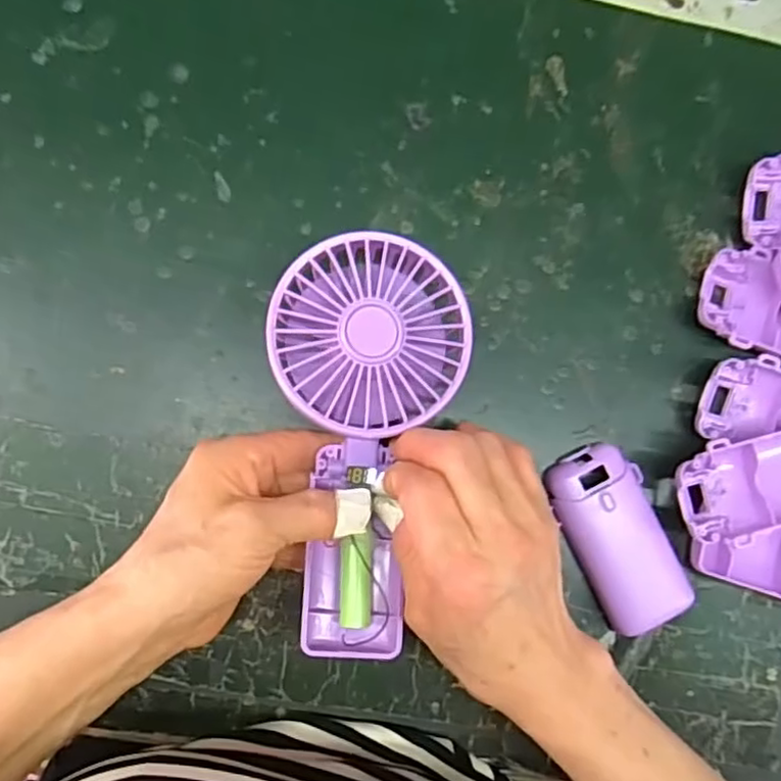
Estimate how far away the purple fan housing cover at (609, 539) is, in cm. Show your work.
Edge pixels: (576, 450), (658, 628)
Actual size ~ 9.8 cm
Size in the image = sqrt((658 - 576)**2 + (628 - 450)**2) = 196 px
Focal length ~ 680 px
Distance = focal length * actual size / size in the image = 680 * 9.8 / 196 = 34.0 cm
